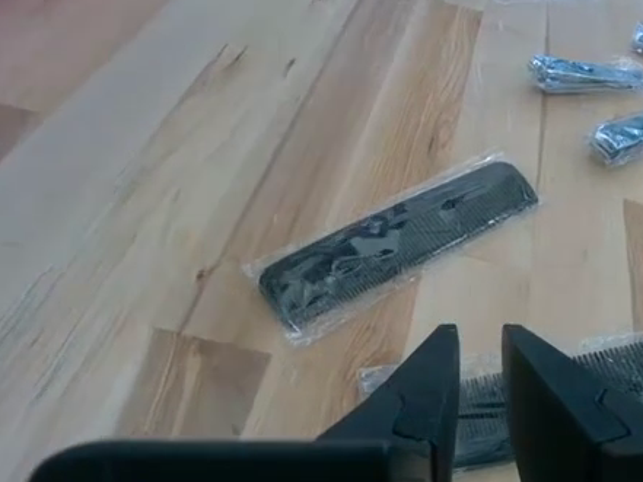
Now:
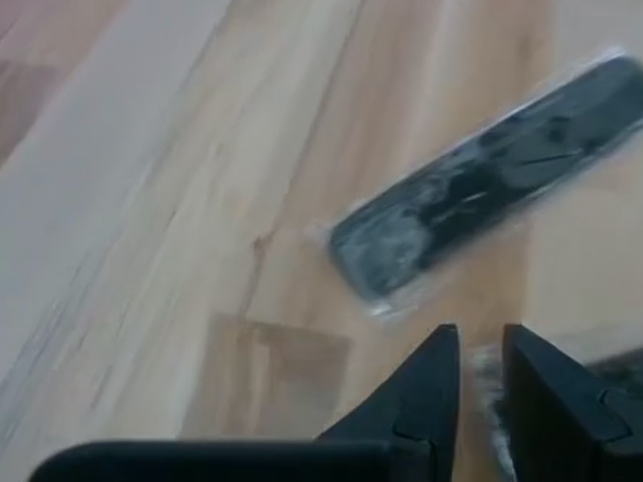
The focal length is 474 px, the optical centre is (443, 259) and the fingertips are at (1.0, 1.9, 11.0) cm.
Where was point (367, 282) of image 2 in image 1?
[287, 312]
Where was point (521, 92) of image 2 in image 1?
[427, 178]
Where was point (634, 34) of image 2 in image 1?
[515, 145]
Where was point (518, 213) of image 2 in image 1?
[412, 269]
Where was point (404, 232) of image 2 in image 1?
[323, 275]
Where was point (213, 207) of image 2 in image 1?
[165, 243]
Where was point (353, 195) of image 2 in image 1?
[285, 243]
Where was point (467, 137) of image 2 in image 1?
[382, 207]
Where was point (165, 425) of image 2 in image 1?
[102, 419]
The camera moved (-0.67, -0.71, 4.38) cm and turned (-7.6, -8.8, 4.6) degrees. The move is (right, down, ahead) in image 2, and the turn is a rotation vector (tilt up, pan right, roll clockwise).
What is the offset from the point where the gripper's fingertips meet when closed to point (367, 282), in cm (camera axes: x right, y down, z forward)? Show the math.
Same point in image 1: (287, 312)
Lens distortion: small
With the camera's turn undone = (287, 312) rotated by (7.6, 8.8, -4.6) degrees = (367, 257)
Shift in y = 257 - 282 = -25 px
Pixels from centre = 257 - 259 = -2 px
Depth = (focal length * move down - pixels from centre * move ahead) / shift = (474 * (-0.71) - (-2) * 4.38) / (-25) = (-336.54 - (-8.76)) / (-25) = -327.78 / (-25) = 13.1 cm
Right of the camera = (x - centre x) * depth / focal length = (367 - 443) * 13.1 / 474 = -2.1 cm
Down from the camera = (y - centre y) * depth / focal length = (282 - 259) * 13.1 / 474 = 0.6 cm
From the fingertips = (right, down, depth) - fingertips = (-2.1, 0.6, 13.1) - (1.0, 1.9, 11.0) = (-3.1, -1.3, 2.1) cm
Is that point where the fingertips would close? no
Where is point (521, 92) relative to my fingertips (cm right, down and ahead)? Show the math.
Same point in image 1: (427, 178)
Lens distortion: small
With the camera's turn undone = (427, 178) rotated by (7.6, 8.8, -4.6) degrees = (491, 109)
Shift in x = 491 - 521 = -30 px
Pixels from centre = 491 - 443 = 48 px
Depth = (focal length * move right - pixels from centre * move ahead) / shift = (474 * (-0.67) - 48 * 4.38) / (-30) = (-317.58 - 210.24) / (-30) = -527.82 / (-30) = 17.6 cm
Right of the camera = (x - centre x) * depth / focal length = (521 - 443) * 17.6 / 474 = 2.9 cm
Down from the camera = (y - centre y) * depth / focal length = (92 - 259) * 17.6 / 474 = -6.2 cm
From the fingertips = (right, down, depth) - fingertips = (2.9, -6.2, 17.6) - (1.0, 1.9, 11.0) = (1.9, -8.1, 6.6) cm
Is that point where the fingertips would close? no
